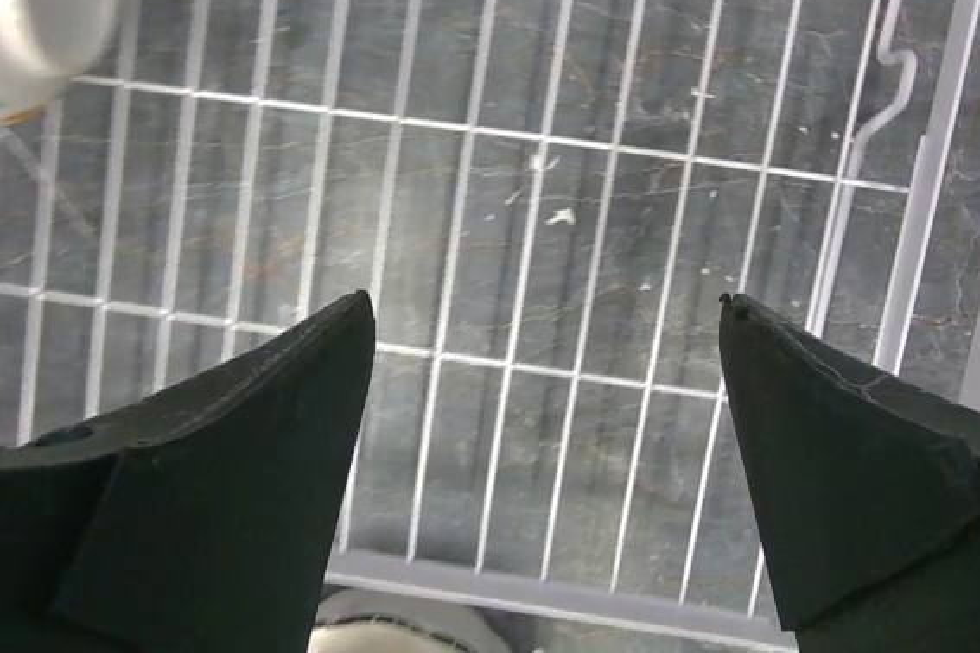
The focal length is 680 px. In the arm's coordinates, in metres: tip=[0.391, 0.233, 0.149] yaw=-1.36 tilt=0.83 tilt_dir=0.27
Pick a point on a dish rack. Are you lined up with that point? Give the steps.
Dish rack: pixel (109, 316)
Going straight down, the gripper lands at: (565, 260)
Error right in the image: about -0.205 m
Error up in the image: about -0.028 m
Image right, in the arm's axes = (cos(yaw), sin(yaw)) = (cos(-1.36), sin(-1.36)) = (0.209, -0.978)
Image up, in the arm's axes = (-sin(yaw), cos(yaw)) = (0.978, 0.209)
Move = error right * image right + error up * image up = -0.205 * (0.209, -0.978) + (-0.028) * (0.978, 0.209) = (-0.070, 0.195) m
New position = tip + move = (0.391, 0.233) + (-0.070, 0.195) = (0.321, 0.428) m
Length of the move = sqrt((-0.070)^2 + 0.195^2) = 0.207 m
Lined up (within 0.02 m)? 0.207 >= 0.02, so no
